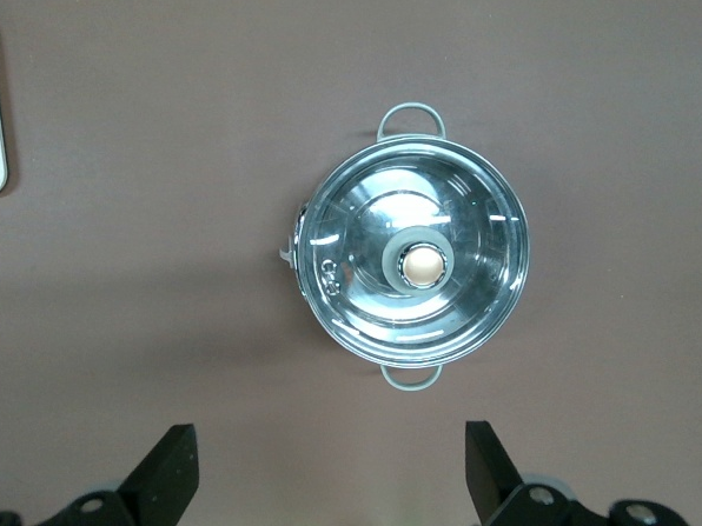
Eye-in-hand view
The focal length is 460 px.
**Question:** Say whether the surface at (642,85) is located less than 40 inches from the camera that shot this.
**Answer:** yes

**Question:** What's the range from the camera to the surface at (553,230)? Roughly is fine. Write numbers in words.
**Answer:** twenty-three inches

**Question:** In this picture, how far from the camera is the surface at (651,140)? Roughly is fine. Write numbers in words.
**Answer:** twenty-three inches

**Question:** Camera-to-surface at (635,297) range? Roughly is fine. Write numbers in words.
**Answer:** twenty-four inches

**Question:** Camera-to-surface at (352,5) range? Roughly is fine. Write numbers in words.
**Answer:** twenty-two inches

